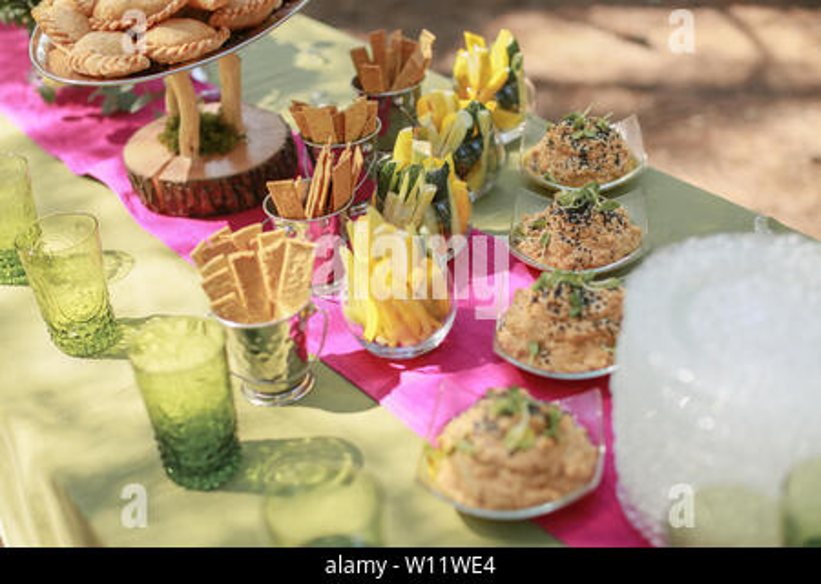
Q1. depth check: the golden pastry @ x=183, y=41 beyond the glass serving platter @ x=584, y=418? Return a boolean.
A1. true

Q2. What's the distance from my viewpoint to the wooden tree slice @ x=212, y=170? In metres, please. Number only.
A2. 1.39

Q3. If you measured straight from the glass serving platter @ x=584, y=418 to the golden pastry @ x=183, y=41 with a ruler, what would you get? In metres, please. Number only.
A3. 0.53

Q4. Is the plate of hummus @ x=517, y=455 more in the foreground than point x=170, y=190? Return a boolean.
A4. true

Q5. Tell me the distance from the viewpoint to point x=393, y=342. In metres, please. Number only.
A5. 1.16

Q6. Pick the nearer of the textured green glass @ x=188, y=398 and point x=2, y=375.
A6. textured green glass @ x=188, y=398

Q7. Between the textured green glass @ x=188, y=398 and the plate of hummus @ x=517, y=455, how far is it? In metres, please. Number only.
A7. 0.26

